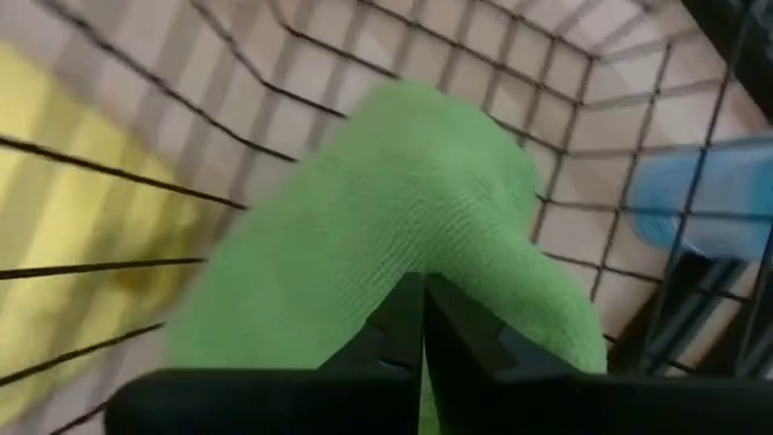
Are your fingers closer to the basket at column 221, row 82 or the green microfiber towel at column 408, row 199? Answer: The green microfiber towel.
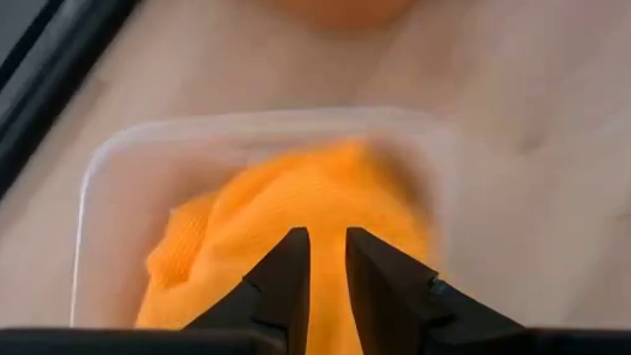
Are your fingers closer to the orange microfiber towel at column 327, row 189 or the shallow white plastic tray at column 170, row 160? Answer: The orange microfiber towel.
